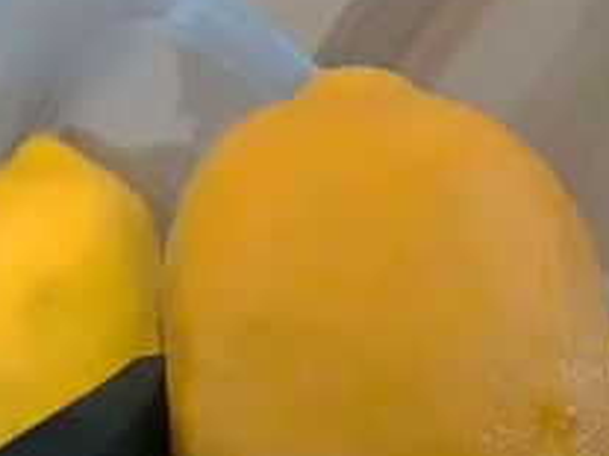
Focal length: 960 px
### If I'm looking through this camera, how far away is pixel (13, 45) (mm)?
216

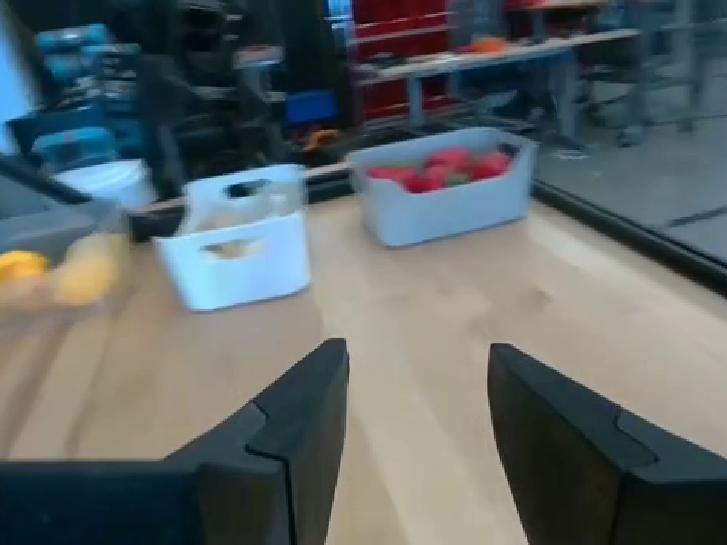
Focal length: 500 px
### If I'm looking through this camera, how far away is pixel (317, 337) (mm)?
414

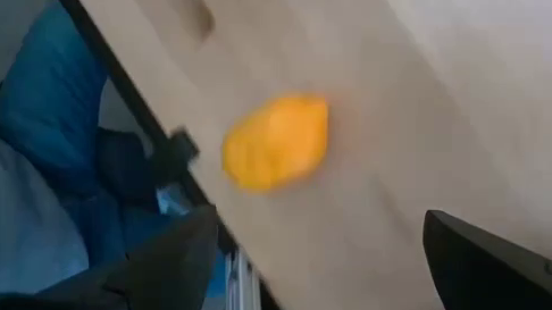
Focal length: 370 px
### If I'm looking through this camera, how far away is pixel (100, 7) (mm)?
293

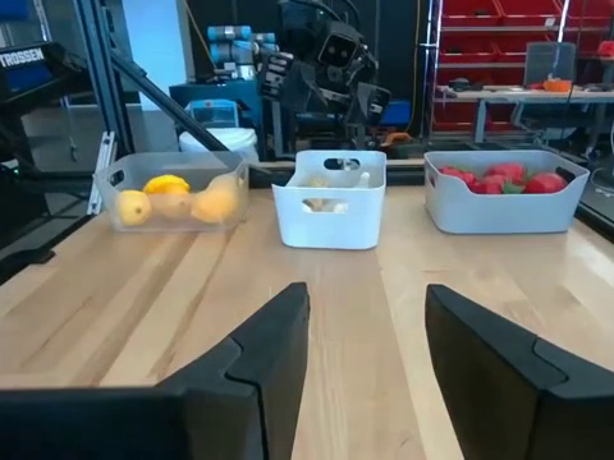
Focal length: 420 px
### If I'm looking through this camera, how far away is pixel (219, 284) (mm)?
452

